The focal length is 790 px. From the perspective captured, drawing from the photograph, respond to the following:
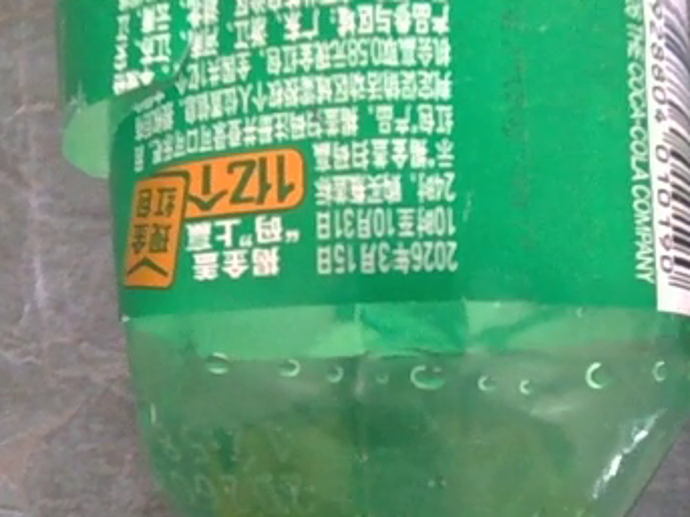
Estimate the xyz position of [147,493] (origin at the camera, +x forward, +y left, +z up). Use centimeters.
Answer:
(11.4, 2.8, -3.4)

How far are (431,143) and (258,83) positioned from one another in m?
0.01

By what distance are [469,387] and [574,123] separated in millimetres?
24

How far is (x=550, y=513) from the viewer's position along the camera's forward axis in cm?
6.5

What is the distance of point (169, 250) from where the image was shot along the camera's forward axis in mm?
65

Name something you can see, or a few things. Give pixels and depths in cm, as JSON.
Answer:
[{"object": "green bottle", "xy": [387, 266], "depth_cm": 6.0}]

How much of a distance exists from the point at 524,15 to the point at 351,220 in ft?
0.07

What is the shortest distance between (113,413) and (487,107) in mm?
77

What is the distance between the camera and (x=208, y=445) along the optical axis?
65mm

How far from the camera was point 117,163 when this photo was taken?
0.235 ft

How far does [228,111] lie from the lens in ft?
0.21

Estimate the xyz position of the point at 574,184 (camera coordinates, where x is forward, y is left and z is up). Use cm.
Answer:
(6.5, -1.9, 0.6)

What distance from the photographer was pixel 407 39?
0.204 feet

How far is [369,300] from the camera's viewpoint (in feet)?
0.20

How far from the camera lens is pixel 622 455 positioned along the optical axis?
67 millimetres
